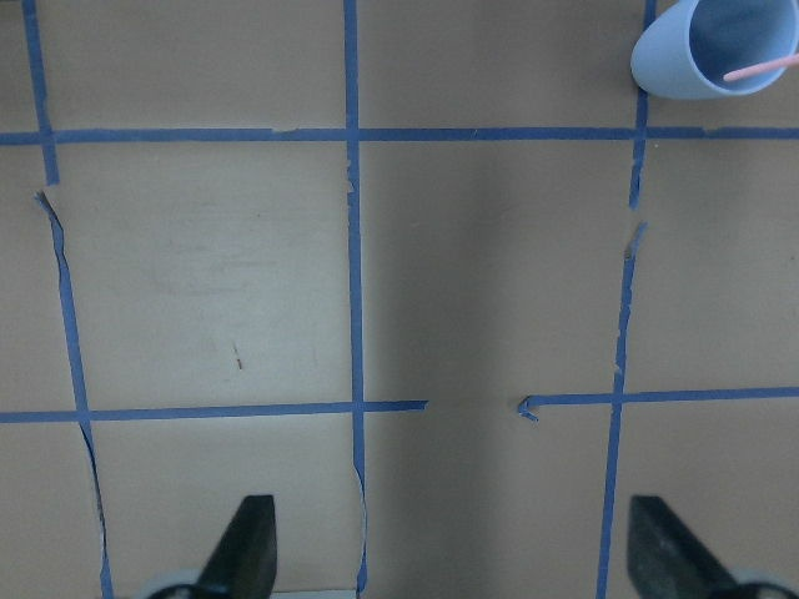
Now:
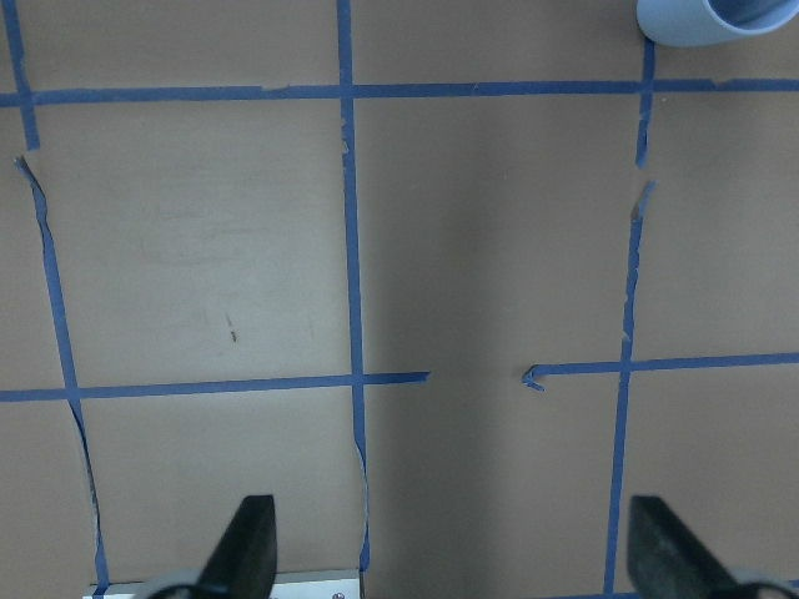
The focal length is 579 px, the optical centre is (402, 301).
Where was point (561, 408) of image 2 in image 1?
[554, 438]
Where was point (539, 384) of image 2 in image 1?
[534, 415]
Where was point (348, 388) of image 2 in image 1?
[349, 415]
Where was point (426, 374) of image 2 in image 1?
[424, 403]
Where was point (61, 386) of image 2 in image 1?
[73, 408]
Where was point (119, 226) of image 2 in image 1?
[132, 258]
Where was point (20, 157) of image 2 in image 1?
[40, 192]
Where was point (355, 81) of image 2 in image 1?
[360, 125]
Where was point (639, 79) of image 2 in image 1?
[633, 126]
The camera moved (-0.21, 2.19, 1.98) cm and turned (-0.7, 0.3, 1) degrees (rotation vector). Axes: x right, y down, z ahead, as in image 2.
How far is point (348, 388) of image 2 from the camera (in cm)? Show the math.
Match in image 1: (349, 415)
Lens distortion: small
Corrected for the turn = (349, 415) rotated by (0.7, -0.3, -1) degrees = (348, 409)
Disparity in y = 409 − 388 = 21 px
Pixels from centre = 409 − 301 = 108 px
Depth = (focal length × move down − pixels from centre × move ahead) ÷ disparity = (579 × 2.19 − 108 × 1.98) ÷ 21 = (1268.01 − 213.84) ÷ 21 = 1054.17 ÷ 21 = 50.2 cm
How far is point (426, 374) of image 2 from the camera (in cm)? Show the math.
Match in image 1: (424, 403)
Lens distortion: small
Corrected for the turn = (424, 403) rotated by (0.7, -0.3, -1) degrees = (423, 395)
Disparity in y = 395 − 374 = 21 px
Pixels from centre = 395 − 301 = 94 px
Depth = (focal length × move down − pixels from centre × move ahead) ÷ disparity = (579 × 2.19 − 94 × 1.98) ÷ 21 = (1268.01 − 186.12) ÷ 21 = 1081.89 ÷ 21 = 51.5 cm
